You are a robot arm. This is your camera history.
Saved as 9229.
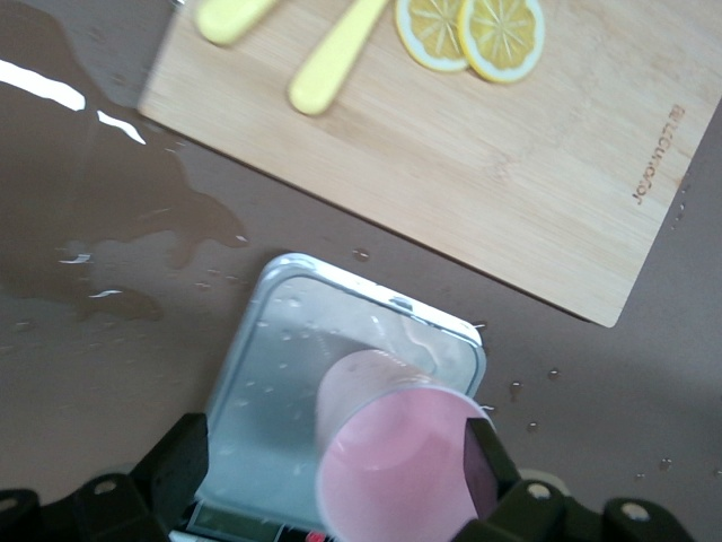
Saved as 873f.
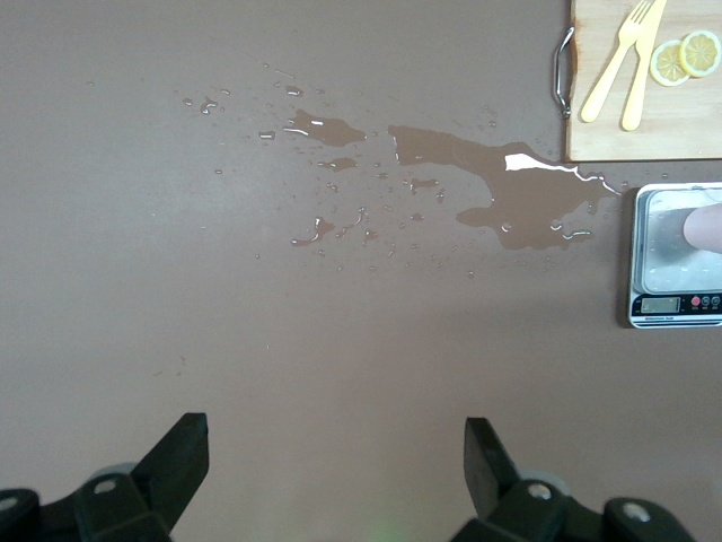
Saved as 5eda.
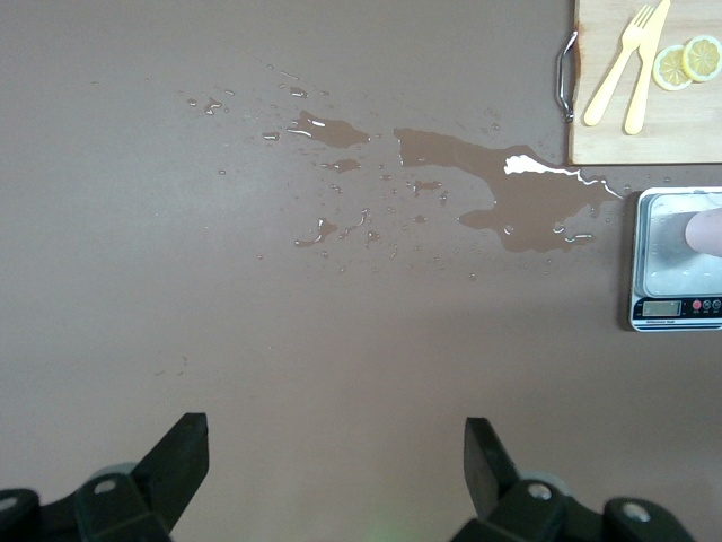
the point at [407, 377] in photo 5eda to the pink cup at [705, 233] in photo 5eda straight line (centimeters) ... 43.4
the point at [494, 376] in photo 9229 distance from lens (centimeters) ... 31.1
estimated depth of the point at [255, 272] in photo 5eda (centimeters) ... 62.8
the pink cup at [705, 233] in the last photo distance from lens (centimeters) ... 54.9
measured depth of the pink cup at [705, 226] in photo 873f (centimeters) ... 54.5
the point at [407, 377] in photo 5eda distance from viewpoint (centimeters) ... 65.2
